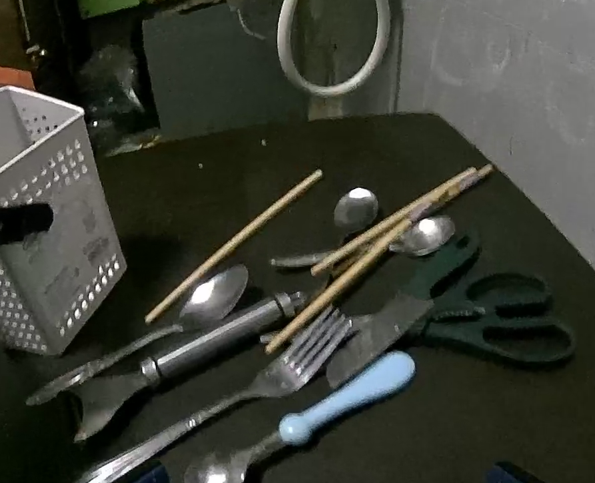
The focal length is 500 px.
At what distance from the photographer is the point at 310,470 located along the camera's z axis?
22.4 cm

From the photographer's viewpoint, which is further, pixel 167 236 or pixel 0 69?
pixel 0 69

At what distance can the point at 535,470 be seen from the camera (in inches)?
8.08

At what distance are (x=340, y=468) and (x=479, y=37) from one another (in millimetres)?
464

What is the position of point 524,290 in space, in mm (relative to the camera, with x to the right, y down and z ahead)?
(152, 29, 308)

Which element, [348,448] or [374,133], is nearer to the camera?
[348,448]

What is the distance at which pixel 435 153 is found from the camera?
0.529 meters

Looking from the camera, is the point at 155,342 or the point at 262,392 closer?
the point at 262,392

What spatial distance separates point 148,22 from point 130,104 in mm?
654

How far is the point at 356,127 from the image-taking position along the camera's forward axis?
24.12 inches

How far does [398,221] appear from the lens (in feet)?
1.291

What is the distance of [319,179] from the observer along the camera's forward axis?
1.614 ft

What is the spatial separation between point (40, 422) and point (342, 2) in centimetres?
76.4

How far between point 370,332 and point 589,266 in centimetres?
19.7

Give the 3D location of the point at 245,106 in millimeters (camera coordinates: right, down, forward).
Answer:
(-134, -351, 1238)

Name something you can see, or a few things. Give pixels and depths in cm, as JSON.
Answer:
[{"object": "peeler", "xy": [187, 356], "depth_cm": 28.4}, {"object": "white hose", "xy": [335, 17], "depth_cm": 80.0}, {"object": "holder", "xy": [79, 244], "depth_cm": 32.3}, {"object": "black table", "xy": [454, 164], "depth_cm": 50.4}, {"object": "fork", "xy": [254, 389], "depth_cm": 26.8}, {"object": "blue-handled spoon", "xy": [308, 424], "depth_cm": 23.5}]

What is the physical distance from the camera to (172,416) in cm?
26.0

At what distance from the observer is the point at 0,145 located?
31.6 centimetres
